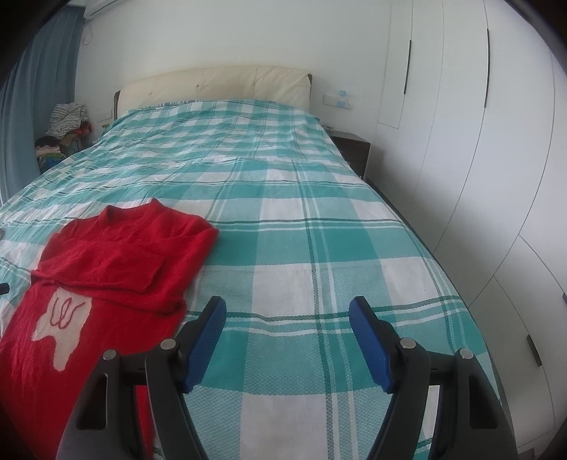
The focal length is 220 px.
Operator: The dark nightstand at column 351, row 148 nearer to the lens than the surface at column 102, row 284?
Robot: no
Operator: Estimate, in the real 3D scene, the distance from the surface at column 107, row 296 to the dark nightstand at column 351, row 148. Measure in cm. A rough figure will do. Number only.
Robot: 159
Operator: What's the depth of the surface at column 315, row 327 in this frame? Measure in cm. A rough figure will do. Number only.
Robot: 23
